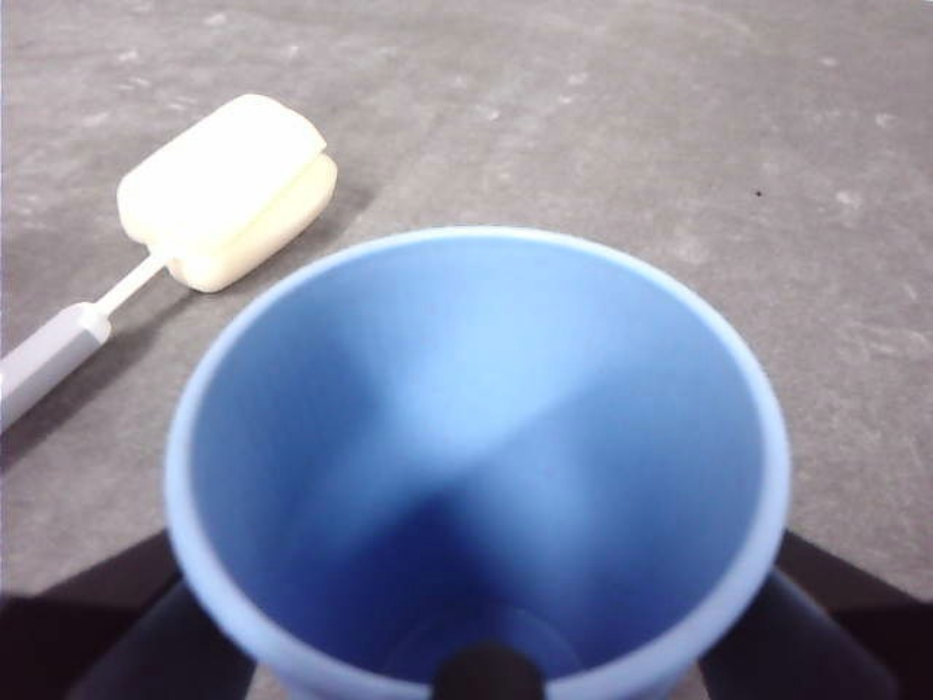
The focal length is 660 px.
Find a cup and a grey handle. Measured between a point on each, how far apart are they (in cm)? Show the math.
Cup: at (464, 436), depth: about 12.7 cm
Grey handle: at (76, 331), depth: about 23.4 cm
Difference in the image plane: about 14.1 cm
Depth difference = 23.4 - 12.7 = 10.7 cm
Total distance = sqrt(difference in the image plane^2 + depth difference^2) = sqrt(14.1^2 + 10.7^2) = 17.7 cm
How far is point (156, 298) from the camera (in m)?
0.26
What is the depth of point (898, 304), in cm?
25.6
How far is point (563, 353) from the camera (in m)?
0.11
